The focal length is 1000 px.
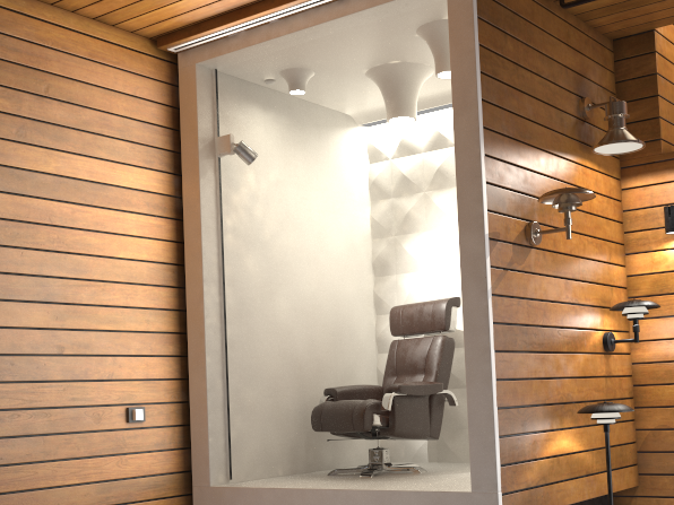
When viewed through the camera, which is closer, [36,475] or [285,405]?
[36,475]

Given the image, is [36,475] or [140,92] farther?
[140,92]

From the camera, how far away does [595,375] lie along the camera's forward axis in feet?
18.1

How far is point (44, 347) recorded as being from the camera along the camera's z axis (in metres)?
5.15

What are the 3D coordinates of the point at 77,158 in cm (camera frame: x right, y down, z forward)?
(-137, -49, 548)

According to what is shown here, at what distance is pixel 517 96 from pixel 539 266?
868 millimetres

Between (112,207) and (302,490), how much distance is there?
73.5 inches

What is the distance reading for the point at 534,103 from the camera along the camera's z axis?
527cm

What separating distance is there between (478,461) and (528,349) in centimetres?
66

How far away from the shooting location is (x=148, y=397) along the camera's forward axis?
5.63 metres

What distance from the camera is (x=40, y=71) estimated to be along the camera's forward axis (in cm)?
537

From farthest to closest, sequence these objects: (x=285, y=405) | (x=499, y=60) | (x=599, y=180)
(x=285, y=405), (x=599, y=180), (x=499, y=60)

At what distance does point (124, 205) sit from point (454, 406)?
2.26 m

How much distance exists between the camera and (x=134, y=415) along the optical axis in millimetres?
5503

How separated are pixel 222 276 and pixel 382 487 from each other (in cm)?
164

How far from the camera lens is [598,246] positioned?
5.74m

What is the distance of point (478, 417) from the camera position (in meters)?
4.62

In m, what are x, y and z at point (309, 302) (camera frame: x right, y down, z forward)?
(-0.18, 0.33, 6.56)

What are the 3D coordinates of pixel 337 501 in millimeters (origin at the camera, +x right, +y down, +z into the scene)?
(1, 1282, 5091)

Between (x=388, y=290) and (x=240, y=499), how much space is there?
210 cm

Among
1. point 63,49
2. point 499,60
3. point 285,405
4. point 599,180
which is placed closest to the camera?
point 499,60

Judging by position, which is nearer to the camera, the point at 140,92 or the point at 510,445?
the point at 510,445

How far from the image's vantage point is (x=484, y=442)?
4.59 m
